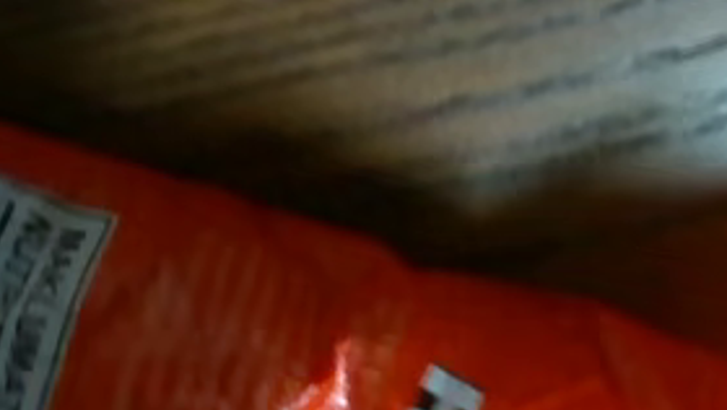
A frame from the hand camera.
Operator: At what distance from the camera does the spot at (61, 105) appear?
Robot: Somewhere near 94 mm.
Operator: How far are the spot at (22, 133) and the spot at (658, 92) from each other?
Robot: Straight line: 69 mm.
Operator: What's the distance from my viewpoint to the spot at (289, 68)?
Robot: Approximately 94 mm.
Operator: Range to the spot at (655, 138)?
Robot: 100 mm or so.
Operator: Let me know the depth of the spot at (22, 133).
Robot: Roughly 87 mm from the viewpoint.
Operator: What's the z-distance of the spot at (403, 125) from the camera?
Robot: Somewhere near 98 mm.
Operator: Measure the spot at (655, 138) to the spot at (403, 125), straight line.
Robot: Just about 28 mm.
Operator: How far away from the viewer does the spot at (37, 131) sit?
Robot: That's 95 mm.
